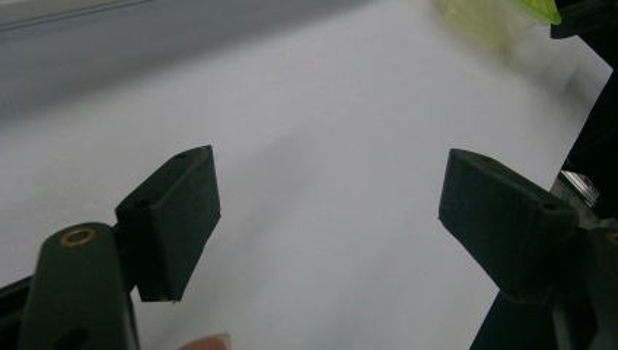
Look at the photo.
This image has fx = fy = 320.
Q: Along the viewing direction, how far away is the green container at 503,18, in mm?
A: 350
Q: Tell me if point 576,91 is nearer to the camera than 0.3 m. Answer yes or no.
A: No
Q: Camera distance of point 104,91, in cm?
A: 15.4
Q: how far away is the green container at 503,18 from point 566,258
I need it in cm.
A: 37.5
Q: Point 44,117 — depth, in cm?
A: 13.9
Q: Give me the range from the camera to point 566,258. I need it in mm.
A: 72
